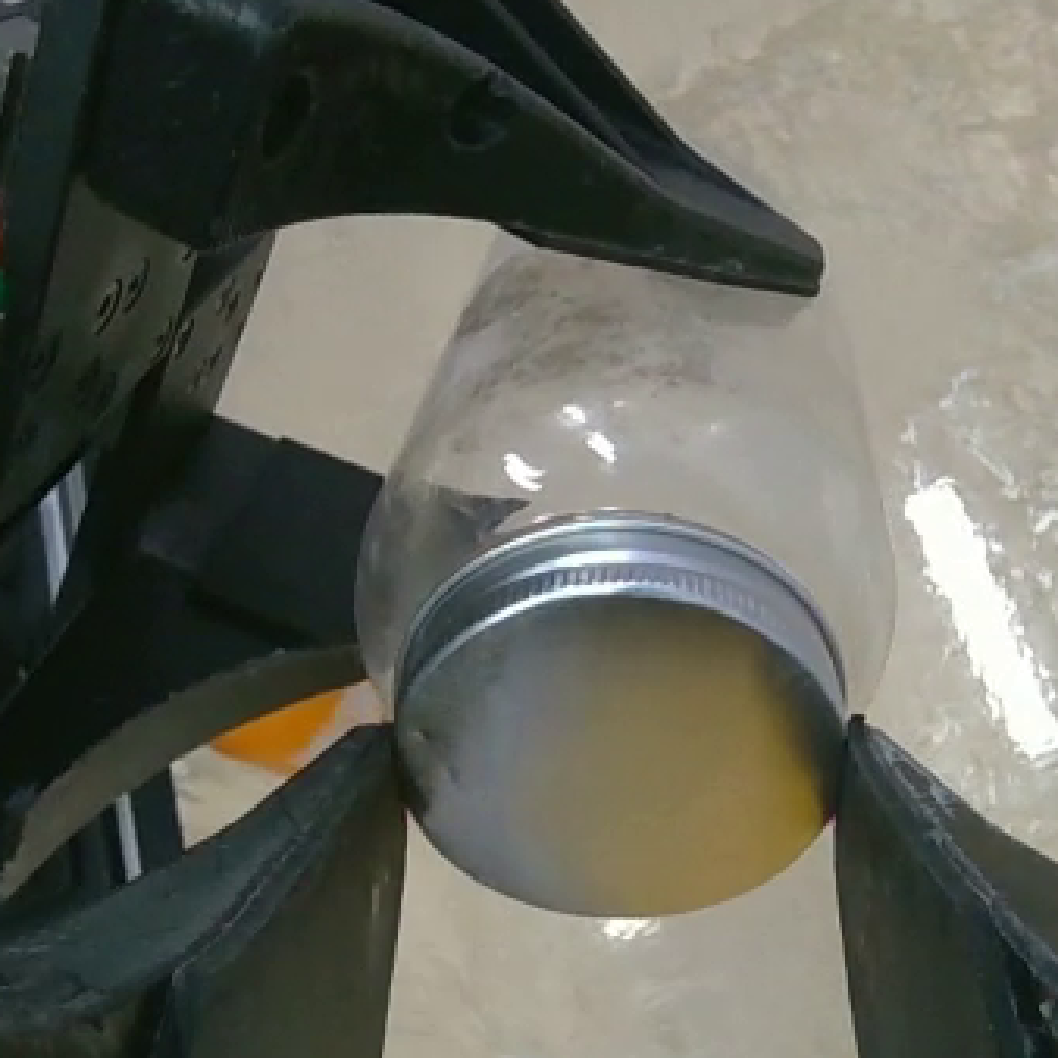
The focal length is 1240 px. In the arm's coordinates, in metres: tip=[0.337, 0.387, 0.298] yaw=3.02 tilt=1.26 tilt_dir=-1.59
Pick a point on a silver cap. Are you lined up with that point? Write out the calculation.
Silver cap: at (621, 702)
Where the gripper would land if lowered vertically: (623, 752)
Error right in the image ≈ 0.005 m
Error up in the image ≈ 0.002 m
Image right, in the arm's axes = (cos(yaw), sin(yaw)) = (cos(3.02), sin(3.02)) = (-0.993, 0.121)
Image up, in the arm's axes = (-sin(yaw), cos(yaw)) = (-0.121, -0.993)
Move = error right * image right + error up * image up = 0.005 * (-0.993, 0.121) + 0.002 * (-0.121, -0.993) = (-0.005, -0.001) m
Target = tip + move = (0.337, 0.387) + (-0.005, -0.001) = (0.332, 0.386) m
Length of the move = sqrt((-0.005)^2 + (-0.001)^2) = 0.005 m
Lined up (within 0.02 m)? 0.005 < 0.02, so yes
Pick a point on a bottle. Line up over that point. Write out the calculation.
Bottle: at (627, 599)
Where the gripper would land if lowered vertically: (623, 752)
Error right in the image ≈ 0.009 m
Error up in the image ≈ 0.010 m
Image right, in the arm's axes = (cos(yaw), sin(yaw)) = (cos(3.02), sin(3.02)) = (-0.993, 0.121)
Image up, in the arm's axes = (-sin(yaw), cos(yaw)) = (-0.121, -0.993)
Move = error right * image right + error up * image up = 0.009 * (-0.993, 0.121) + 0.010 * (-0.121, -0.993) = (-0.010, -0.009) m
Target = tip + move = (0.337, 0.387) + (-0.010, -0.009) = (0.327, 0.378) m
Length of the move = sqrt((-0.010)^2 + (-0.009)^2) = 0.013 m
Already lined up (within 0.02 m)? 0.013 < 0.02, so yes
